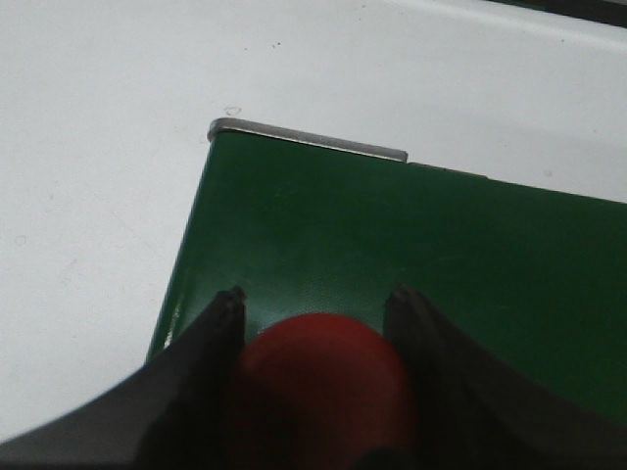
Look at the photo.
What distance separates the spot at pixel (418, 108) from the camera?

28.1 cm

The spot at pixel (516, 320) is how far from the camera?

17.1 cm

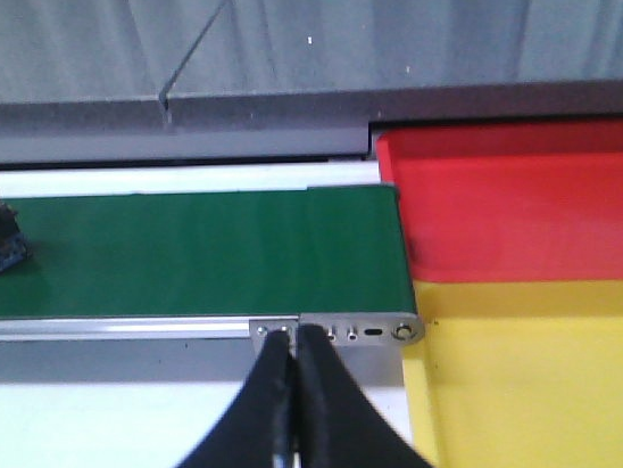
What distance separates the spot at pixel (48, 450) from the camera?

37.6 cm

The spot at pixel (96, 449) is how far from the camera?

37.5 cm

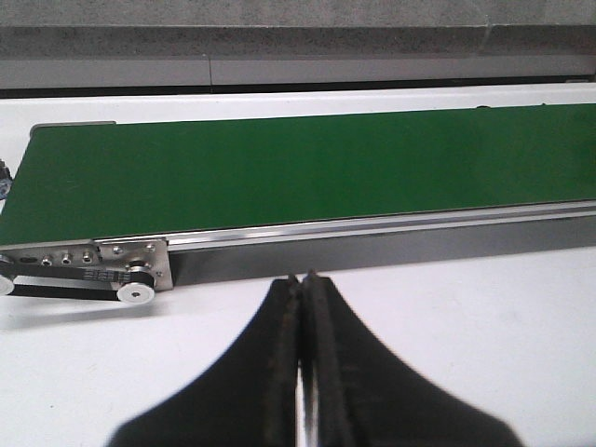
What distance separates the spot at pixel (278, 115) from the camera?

60.7 cm

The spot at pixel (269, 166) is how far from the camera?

42.6 cm

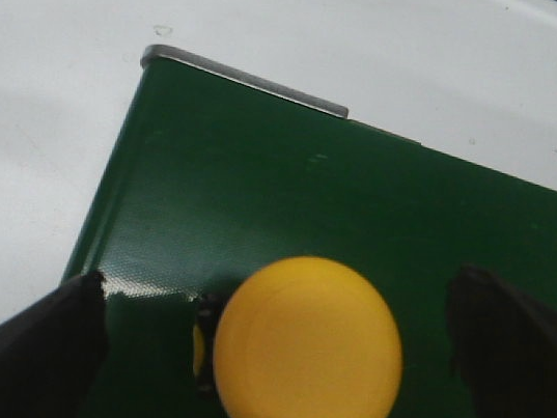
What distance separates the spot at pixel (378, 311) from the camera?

11.8 cm

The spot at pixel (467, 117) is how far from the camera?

28.8 cm

